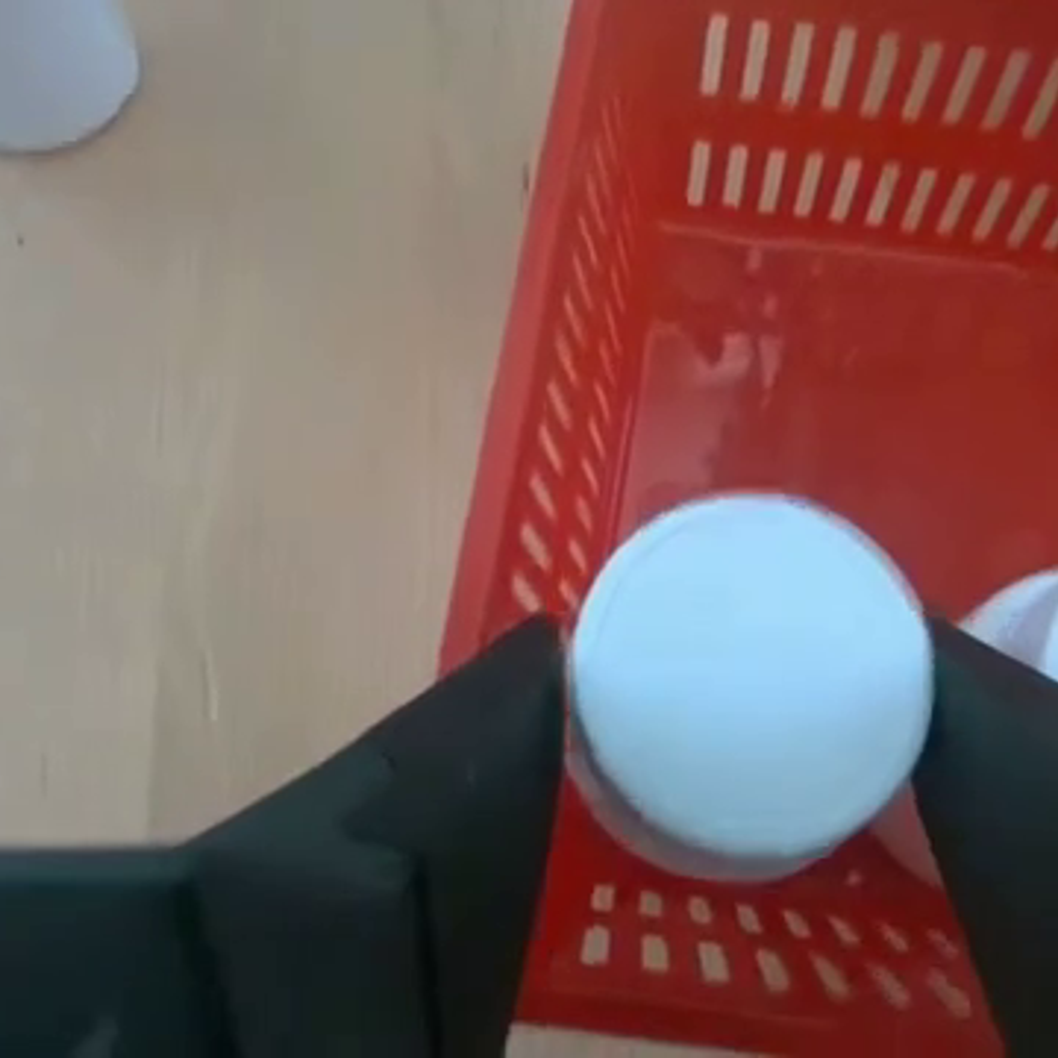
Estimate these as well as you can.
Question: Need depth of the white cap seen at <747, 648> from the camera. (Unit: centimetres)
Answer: 9.3 centimetres

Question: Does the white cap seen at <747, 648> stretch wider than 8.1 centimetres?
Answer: no

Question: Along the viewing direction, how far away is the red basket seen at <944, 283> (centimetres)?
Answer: 19.0 centimetres

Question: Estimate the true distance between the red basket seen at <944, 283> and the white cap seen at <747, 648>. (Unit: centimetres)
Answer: 12.5 centimetres

